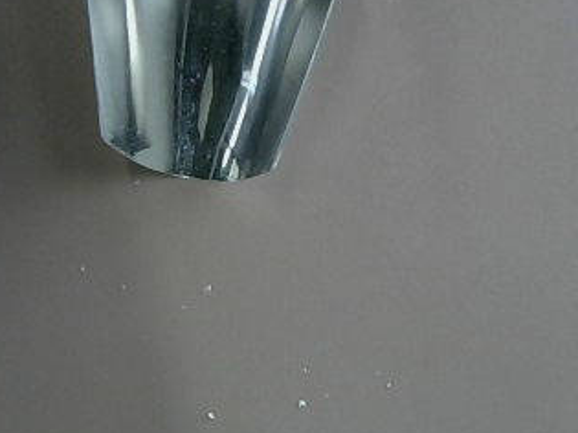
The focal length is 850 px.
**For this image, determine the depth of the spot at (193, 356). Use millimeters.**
367 mm

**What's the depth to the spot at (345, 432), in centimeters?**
37.0 cm

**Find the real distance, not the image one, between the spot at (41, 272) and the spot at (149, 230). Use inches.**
1.9 in

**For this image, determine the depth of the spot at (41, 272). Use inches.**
14.3 in

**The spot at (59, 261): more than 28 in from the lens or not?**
nope

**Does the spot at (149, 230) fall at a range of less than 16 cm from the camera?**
nope

